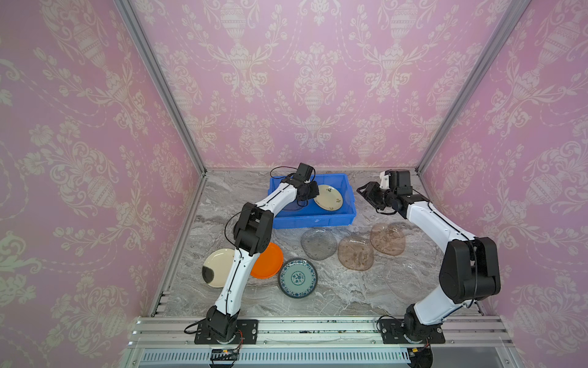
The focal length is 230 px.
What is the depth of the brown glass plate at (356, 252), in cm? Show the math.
True span ≈ 15.3 cm
Edge pixels: (356, 234), (356, 271)
Span in pixels = 271 − 234 = 37 px
Depth = focal length × true span / span in pixels = 230 × 15.3 / 37 = 95.1 cm
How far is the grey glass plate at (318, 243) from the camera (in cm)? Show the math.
True span ≈ 15.0 cm
Edge pixels: (306, 255), (330, 231)
Span in pixels = √((330 − 306)² + (255 − 231)²) = 34 px
Depth = focal length × true span / span in pixels = 230 × 15.0 / 34 = 101.5 cm
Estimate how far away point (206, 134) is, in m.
1.108
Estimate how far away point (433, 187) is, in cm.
117.3
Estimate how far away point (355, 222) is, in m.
1.024
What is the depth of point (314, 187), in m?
0.974
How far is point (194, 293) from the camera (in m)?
0.842
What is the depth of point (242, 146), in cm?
116.0
